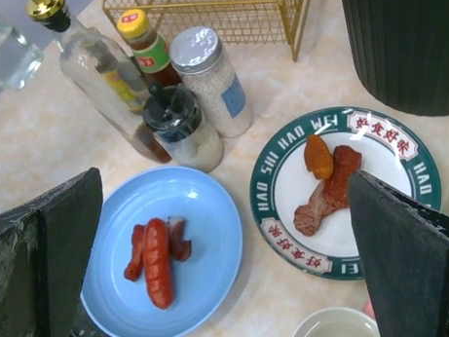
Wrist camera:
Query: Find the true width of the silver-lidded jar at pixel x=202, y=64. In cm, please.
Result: 5.3 cm
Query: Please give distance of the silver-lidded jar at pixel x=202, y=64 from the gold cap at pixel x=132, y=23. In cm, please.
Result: 8.2 cm
